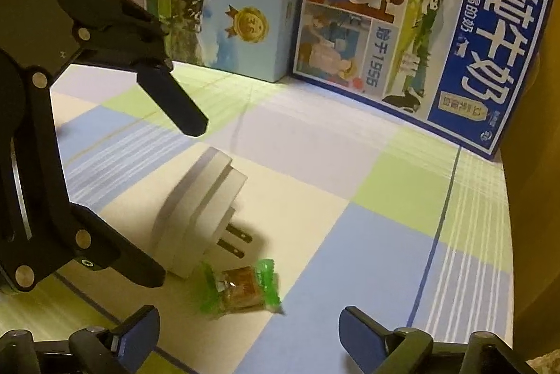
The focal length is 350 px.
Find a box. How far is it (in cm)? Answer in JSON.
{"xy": [424, 29], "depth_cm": 30.9}
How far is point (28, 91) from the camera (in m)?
0.107
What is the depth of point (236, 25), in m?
0.389
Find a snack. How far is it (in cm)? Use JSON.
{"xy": [245, 289], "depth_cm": 19.4}
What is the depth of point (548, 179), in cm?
39.5
